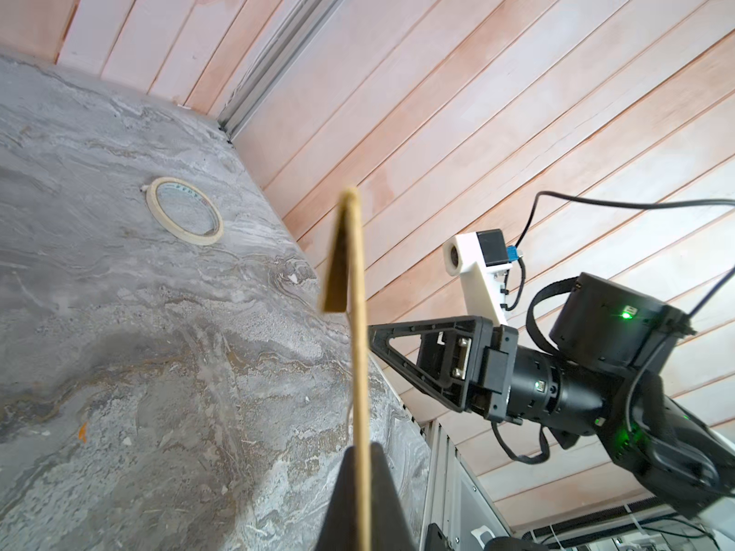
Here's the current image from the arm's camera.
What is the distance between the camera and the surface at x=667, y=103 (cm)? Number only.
45.8
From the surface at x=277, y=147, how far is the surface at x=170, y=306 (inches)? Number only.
16.4
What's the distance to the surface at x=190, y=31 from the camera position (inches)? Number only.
17.9
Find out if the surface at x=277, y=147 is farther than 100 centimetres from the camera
No.
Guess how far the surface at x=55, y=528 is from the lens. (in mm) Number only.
174
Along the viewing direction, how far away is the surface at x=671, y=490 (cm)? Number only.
22.6
